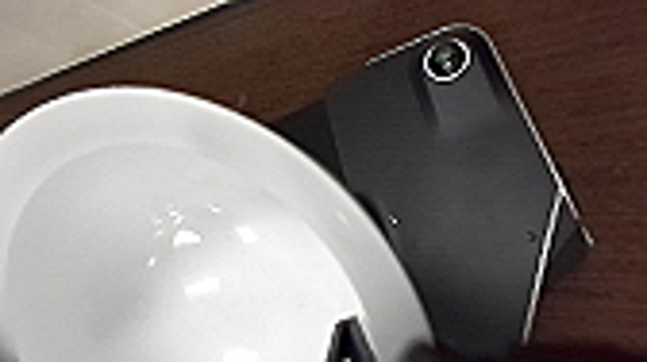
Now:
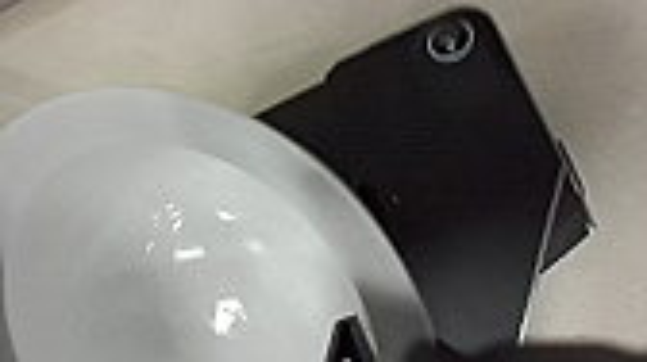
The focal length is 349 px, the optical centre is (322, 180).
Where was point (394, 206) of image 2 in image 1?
[394, 225]
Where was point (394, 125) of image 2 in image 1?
[392, 144]
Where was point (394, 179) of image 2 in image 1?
[392, 197]
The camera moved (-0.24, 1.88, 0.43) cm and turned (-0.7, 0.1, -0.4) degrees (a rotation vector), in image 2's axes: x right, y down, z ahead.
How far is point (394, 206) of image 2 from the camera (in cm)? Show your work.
Match in image 1: (394, 225)
Lens distortion: small
Without the rotation = (394, 225) rotated by (0.7, -0.1, 0.4) degrees = (393, 221)
Shift in y = 221 - 206 = 15 px
Pixels from centre = 221 - 180 = 41 px
Depth = (focal length * move down - pixels from centre * move ahead) / shift = (349 * 1.88 - 41 * 0.43) / 15 = (656.12 - 17.63) / 15 = 638.49 / 15 = 42.6 cm
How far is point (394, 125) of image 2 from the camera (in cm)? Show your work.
Match in image 1: (392, 144)
Lens distortion: small
Without the rotation = (392, 144) rotated by (0.7, -0.1, 0.4) degrees = (392, 140)
Shift in y = 140 - 125 = 15 px
Pixels from centre = 140 - 180 = -40 px
Depth = (focal length * move down - pixels from centre * move ahead) / shift = (349 * 1.88 - (-40) * 0.43) / 15 = (656.12 - (-17.2)) / 15 = 673.32 / 15 = 44.9 cm
